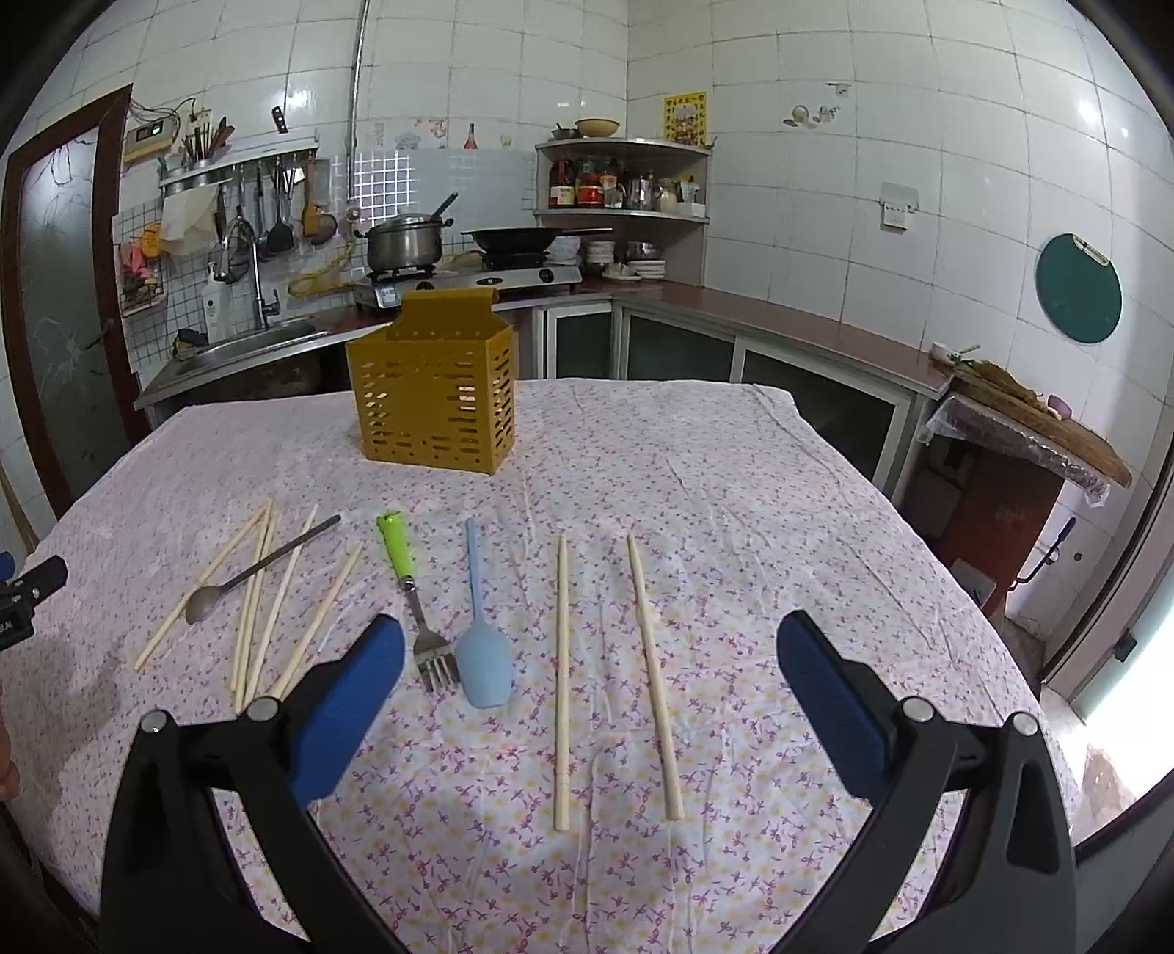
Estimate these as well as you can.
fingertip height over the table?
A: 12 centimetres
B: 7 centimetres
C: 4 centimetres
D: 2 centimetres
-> A
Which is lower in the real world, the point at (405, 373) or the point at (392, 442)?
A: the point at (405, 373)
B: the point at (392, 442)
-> B
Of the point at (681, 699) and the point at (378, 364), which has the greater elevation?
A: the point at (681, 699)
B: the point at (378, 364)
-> B
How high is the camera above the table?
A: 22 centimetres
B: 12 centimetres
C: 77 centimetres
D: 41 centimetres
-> A
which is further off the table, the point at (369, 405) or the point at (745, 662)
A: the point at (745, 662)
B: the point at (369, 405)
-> B
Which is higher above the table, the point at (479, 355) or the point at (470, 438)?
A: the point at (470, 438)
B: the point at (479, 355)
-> B
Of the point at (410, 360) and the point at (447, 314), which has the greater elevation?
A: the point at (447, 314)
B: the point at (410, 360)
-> A
